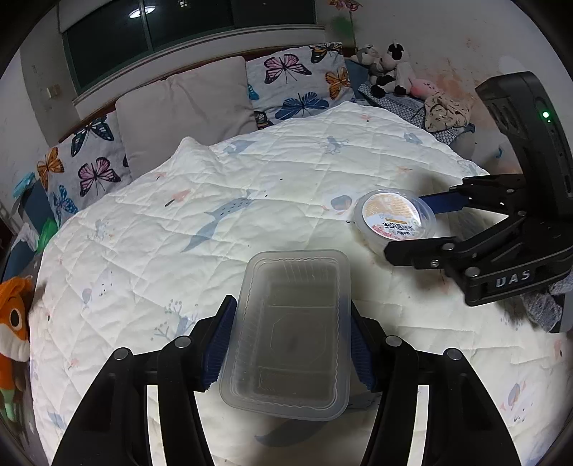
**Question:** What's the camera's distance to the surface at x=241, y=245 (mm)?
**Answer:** approx. 195 millimetres

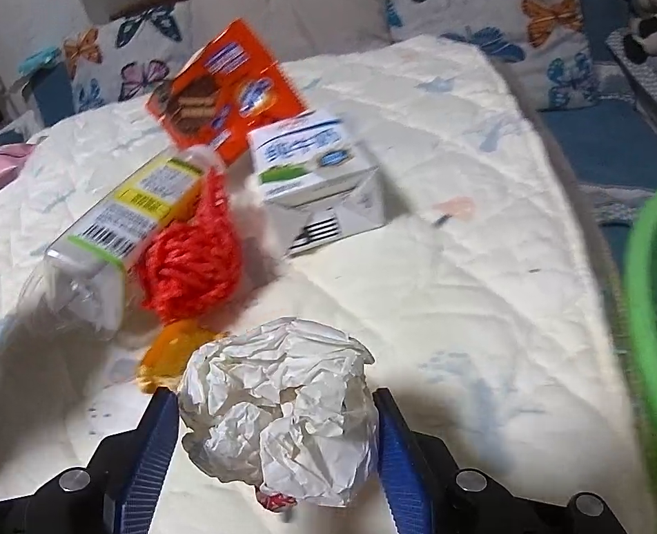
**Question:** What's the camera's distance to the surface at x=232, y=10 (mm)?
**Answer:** approx. 1036 millimetres

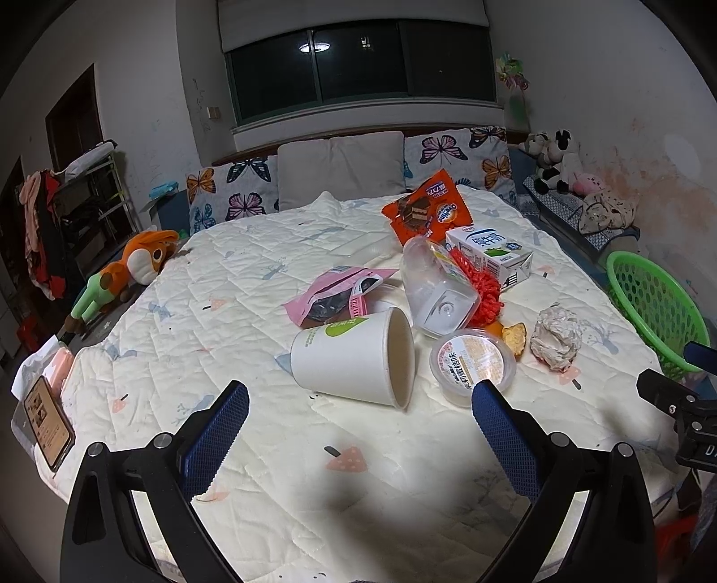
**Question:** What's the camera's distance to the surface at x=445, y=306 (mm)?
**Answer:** approx. 218 millimetres

